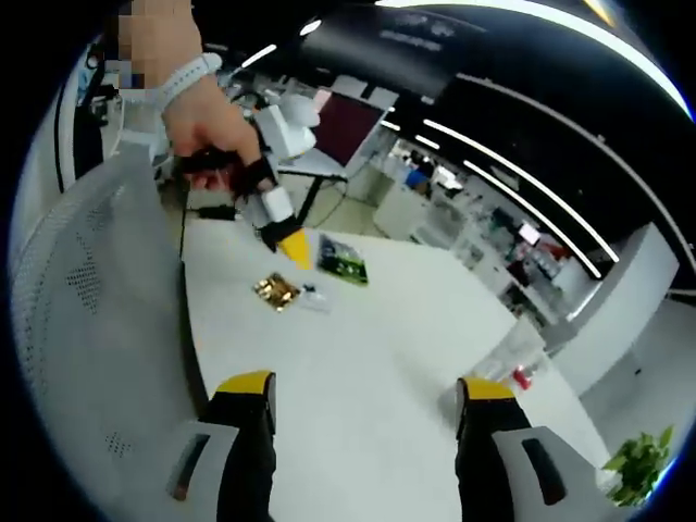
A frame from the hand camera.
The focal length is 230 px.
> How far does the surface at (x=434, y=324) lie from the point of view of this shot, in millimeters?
517 millimeters.
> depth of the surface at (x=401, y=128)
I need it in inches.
170.9 inches.
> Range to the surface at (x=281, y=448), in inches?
6.8 inches.
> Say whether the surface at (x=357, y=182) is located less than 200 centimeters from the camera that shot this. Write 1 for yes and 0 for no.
0
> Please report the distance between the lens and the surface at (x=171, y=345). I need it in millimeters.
200 millimeters.
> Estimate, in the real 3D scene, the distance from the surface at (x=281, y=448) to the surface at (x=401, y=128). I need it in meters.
5.438 meters.
